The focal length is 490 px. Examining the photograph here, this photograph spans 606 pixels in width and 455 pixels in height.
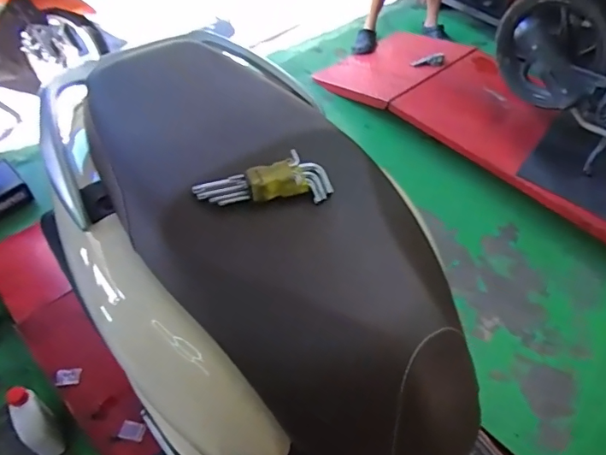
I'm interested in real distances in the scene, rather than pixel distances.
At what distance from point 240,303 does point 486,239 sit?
60.41 inches

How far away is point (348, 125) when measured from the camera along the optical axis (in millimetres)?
2373

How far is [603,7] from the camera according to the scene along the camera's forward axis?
171.1 centimetres

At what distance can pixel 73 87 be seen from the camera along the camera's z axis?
0.844 m

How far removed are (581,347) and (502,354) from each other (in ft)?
0.917

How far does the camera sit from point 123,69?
75.0 centimetres

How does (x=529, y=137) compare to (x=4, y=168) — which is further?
(x=529, y=137)

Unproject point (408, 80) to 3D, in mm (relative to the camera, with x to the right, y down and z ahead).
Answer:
(520, -720, 2411)

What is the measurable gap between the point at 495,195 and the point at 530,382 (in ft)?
3.077

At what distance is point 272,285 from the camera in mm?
662

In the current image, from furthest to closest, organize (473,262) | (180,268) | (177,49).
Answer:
1. (473,262)
2. (177,49)
3. (180,268)

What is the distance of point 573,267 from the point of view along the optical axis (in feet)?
6.376

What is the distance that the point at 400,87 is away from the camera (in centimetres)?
237.4

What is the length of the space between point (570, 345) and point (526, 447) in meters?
0.393

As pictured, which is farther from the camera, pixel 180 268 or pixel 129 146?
pixel 129 146

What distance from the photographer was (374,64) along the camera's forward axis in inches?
105.04

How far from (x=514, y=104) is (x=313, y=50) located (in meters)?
1.145

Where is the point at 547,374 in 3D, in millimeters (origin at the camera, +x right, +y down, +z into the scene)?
(753, 452, 1511)

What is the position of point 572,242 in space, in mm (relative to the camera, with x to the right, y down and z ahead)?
(1100, 61, 2002)

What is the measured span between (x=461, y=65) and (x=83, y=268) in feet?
6.997

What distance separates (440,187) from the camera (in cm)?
229.3

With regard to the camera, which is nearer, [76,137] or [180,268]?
[180,268]

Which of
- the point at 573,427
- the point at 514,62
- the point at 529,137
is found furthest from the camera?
the point at 529,137
